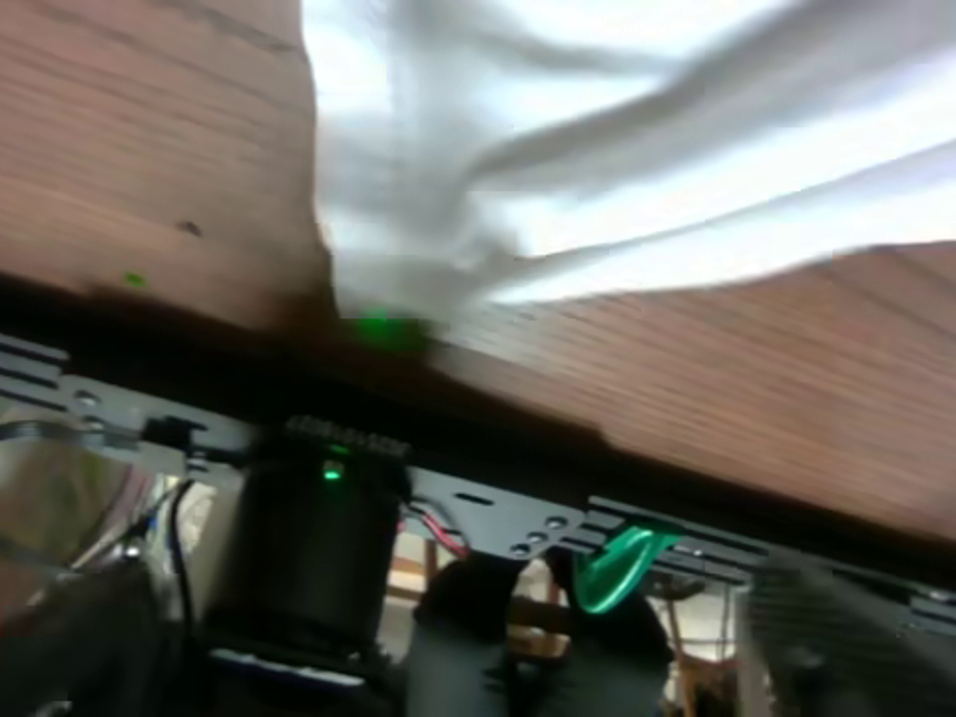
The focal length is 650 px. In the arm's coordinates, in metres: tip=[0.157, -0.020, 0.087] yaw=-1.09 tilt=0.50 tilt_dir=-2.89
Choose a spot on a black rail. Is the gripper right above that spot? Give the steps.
Black rail: at (12, 349)
Going straight down, the gripper lands at: (507, 160)
Gap right in the image ≈ -0.172 m
Gap up in the image ≈ -0.091 m
Image right, in the arm's axes = (cos(yaw), sin(yaw)) = (cos(-1.09), sin(-1.09)) = (0.462, -0.887)
Image up, in the arm's axes = (-sin(yaw), cos(yaw)) = (0.887, 0.462)
Move = gap right × image right + gap up × image up = -0.172 × (0.462, -0.887) + (-0.091) × (0.887, 0.462) = (-0.160, 0.111) m
New position = tip + move = (0.157, -0.020) + (-0.160, 0.111) = (-0.003, 0.091) m
Length of the move = √((-0.160)² + 0.111²) = 0.195 m
Lined up (within 0.02 m)? 0.195 ≥ 0.02, so no
